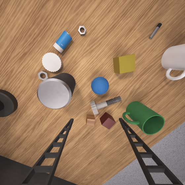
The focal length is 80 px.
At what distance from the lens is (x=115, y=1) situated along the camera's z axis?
0.224 metres

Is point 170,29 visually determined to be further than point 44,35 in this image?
Yes

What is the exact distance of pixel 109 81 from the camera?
29.3 cm

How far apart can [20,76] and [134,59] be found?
0.345m

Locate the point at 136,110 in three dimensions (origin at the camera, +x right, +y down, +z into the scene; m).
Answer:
(0.154, 0.061, 0.287)

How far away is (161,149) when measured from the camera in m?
1.926

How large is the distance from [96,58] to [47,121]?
0.288m

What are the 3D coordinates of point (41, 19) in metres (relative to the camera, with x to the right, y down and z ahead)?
(-0.135, -0.192, 0.217)

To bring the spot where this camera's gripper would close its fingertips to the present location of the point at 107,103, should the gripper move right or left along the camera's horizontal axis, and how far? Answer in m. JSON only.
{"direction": "right", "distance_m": 0.045}

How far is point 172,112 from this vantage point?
0.375 metres

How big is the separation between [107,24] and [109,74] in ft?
0.468

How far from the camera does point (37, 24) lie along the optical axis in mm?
219

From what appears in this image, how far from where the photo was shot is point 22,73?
9.89 inches

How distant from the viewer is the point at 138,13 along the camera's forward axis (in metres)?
0.239

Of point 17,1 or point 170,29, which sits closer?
point 17,1

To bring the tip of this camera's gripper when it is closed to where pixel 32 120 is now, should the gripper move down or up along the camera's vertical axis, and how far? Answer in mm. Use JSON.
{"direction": "down", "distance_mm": 53}

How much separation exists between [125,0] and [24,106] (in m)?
0.447

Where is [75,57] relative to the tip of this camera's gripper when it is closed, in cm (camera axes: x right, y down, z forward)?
(-6.1, -15.9, 9.7)

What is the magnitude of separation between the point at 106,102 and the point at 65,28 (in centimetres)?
25.3

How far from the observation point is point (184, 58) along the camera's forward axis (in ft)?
0.743

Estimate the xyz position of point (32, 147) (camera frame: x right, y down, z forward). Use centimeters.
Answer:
(-24.9, 22.8, 34.3)

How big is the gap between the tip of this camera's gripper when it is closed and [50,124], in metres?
0.246

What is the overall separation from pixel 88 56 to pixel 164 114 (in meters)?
0.416

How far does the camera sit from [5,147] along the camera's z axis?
327 millimetres
